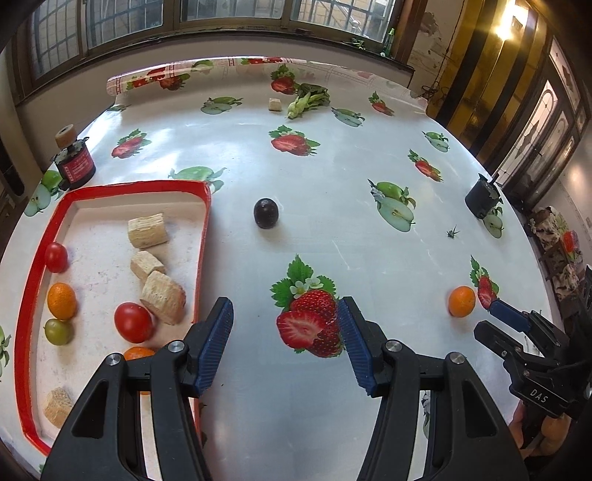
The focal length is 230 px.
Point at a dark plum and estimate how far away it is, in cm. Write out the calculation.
Location: (265, 212)
Edge pixels: (266, 198), (266, 229)
Span in pixels = 229 − 198 = 31 px
True span ≈ 3.0 cm
Depth = focal length × true span ÷ span in pixels = 230 × 3.0 ÷ 31 = 22.3 cm
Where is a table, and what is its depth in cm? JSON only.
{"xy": [333, 192], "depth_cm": 27.4}
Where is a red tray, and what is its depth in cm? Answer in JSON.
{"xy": [111, 189], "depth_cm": 19.9}
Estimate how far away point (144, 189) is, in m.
0.209
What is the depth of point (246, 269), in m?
0.202
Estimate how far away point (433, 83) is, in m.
0.943
